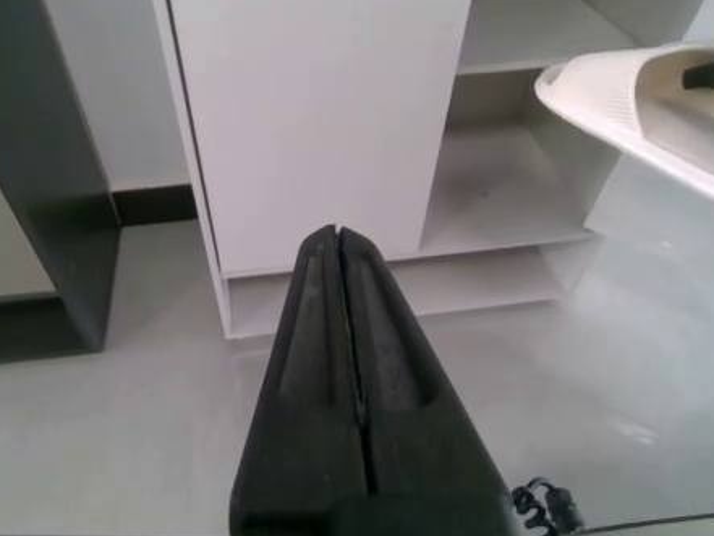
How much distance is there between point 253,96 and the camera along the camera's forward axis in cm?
52.3

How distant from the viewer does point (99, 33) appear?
0.732 meters

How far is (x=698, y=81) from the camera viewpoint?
0.383 metres

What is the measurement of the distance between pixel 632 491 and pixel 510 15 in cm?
63.6

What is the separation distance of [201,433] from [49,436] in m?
0.216

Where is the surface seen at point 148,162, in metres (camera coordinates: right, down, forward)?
(-0.372, -0.187, 0.907)

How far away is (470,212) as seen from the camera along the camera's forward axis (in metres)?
0.811

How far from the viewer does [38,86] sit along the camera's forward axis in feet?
2.103

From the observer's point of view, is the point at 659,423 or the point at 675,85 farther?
the point at 659,423

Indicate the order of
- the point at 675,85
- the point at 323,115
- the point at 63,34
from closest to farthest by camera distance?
the point at 675,85
the point at 323,115
the point at 63,34

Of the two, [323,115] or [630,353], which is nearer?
[323,115]

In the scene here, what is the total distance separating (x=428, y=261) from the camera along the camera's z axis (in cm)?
91.8

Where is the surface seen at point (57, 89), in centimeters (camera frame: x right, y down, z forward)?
(-42.5, -25.4, 70.6)

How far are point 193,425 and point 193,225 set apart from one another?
0.408m

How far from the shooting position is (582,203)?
805 mm

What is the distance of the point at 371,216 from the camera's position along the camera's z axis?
68.8cm

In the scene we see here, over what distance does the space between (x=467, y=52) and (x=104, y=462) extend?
70.3 cm

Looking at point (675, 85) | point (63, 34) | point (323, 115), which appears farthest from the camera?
point (63, 34)

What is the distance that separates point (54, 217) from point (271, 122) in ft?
1.089

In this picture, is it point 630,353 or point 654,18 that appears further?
point 630,353

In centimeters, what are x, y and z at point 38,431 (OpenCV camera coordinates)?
(-45.2, 23.3, 70.0)

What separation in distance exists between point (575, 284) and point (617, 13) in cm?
39.0

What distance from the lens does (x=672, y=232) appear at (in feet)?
2.429
